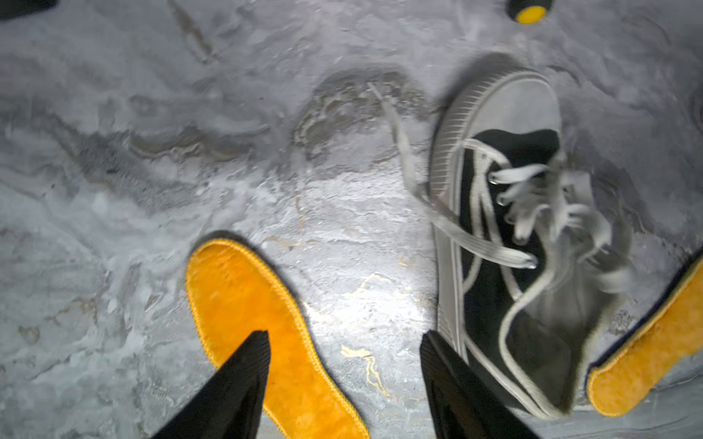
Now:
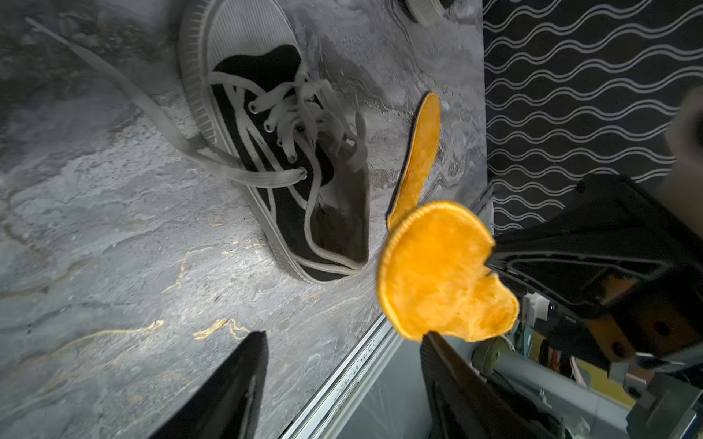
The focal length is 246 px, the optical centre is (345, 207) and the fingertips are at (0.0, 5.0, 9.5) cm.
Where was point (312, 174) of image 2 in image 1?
[543, 267]
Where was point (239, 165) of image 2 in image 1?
[456, 222]
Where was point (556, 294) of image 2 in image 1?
out of view
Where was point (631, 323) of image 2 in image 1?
out of view
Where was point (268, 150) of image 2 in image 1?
[493, 221]
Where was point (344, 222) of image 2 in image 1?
[538, 339]
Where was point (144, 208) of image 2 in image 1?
[364, 223]
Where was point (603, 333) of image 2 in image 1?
out of view
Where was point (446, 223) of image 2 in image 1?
out of view
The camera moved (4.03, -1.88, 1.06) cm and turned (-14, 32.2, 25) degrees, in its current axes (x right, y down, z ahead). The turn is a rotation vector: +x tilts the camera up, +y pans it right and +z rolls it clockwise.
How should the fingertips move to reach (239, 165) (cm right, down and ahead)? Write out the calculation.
Match in image 1: (456, 222)
Lens distortion: small
Corrected for the turn = (456, 222) rotated by (14, -32.2, -25) degrees = (298, 146)
Disparity in x = 298 - 239 = 59 px
Pixels from centre = 298 - 345 = -47 px
Depth = (focal length × move right - pixels from centre × move ahead) / disparity = (246 × 4.03 - (-47) × 1.06) / 59 = (991.38 - (-49.82)) / 59 = 1041.2 / 59 = 17.6 cm
Right of the camera ≈ -7.6 cm
Down from the camera ≈ -2.8 cm
From the fingertips = (right, down, depth) - fingertips = (-7.6, -2.8, 17.6) - (0.0, 5.0, 9.5) = (-7.6, -7.8, 8.1) cm
If I closed now, would that point be between the fingertips? no
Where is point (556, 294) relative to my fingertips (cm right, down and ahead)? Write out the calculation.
Match in image 1: out of view, so can't triangulate
Estimated depth ≈ 17.1 cm
Right of the camera ≈ 14.7 cm
Down from the camera ≈ 5.7 cm
From the fingertips = (right, down, depth) - fingertips = (14.7, 5.7, 17.1) - (0.0, 5.0, 9.5) = (14.7, 0.7, 7.6) cm
If I closed now, would that point be between the fingertips? no
